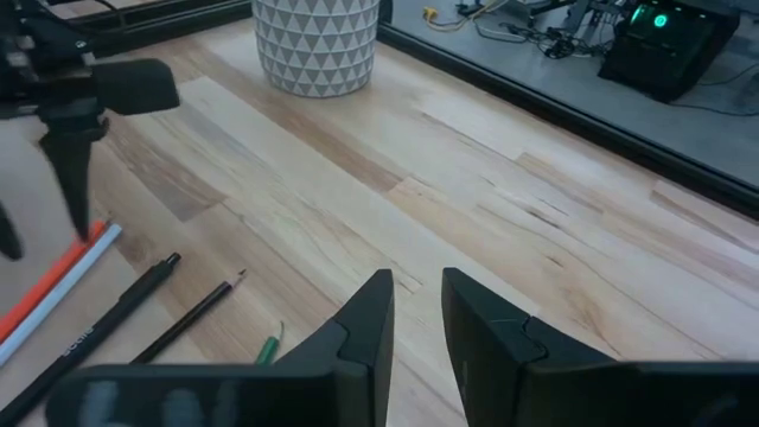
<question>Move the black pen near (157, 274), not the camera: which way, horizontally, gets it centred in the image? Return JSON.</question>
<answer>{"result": "right"}</answer>
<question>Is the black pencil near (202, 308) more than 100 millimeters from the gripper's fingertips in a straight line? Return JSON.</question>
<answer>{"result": true}</answer>
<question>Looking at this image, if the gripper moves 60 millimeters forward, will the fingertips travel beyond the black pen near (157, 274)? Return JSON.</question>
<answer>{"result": false}</answer>
